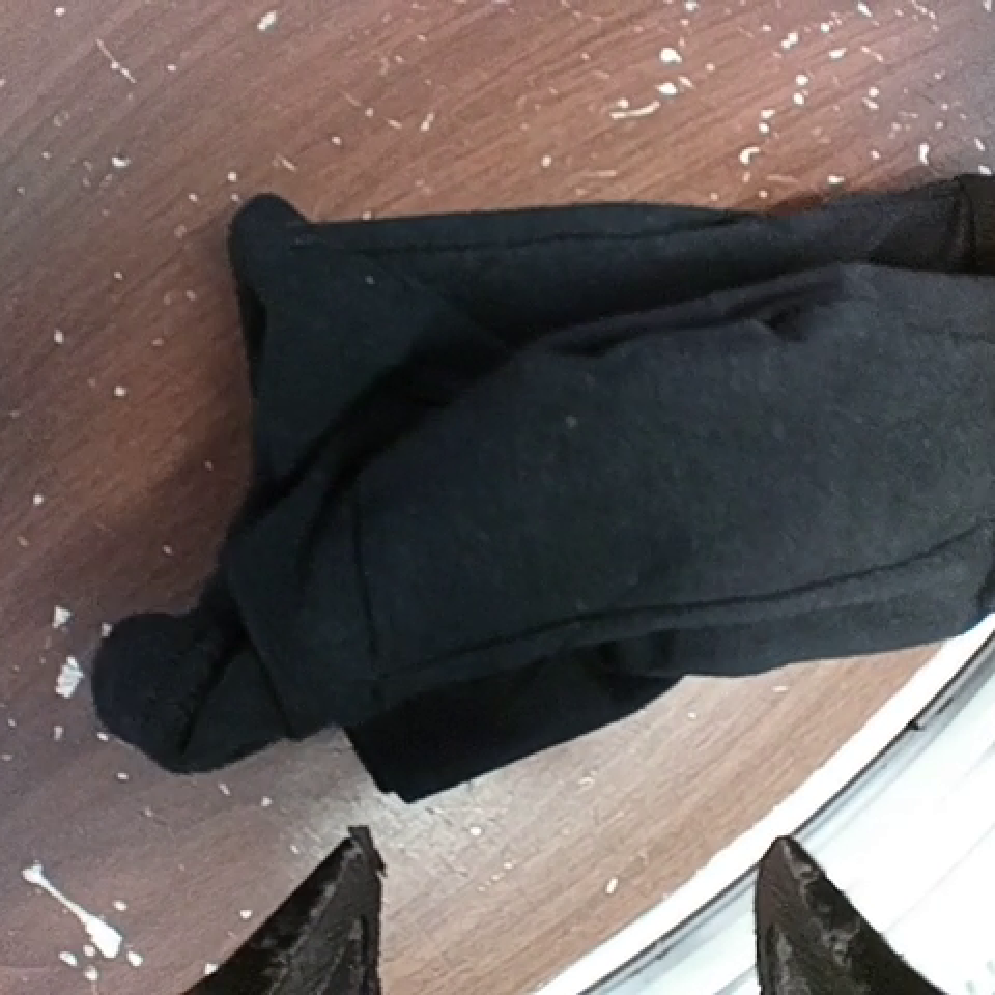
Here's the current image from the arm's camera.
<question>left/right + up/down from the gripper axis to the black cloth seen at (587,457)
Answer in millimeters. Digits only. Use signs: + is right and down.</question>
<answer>(3, -48)</answer>
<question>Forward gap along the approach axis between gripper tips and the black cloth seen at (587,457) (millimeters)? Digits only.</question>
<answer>45</answer>
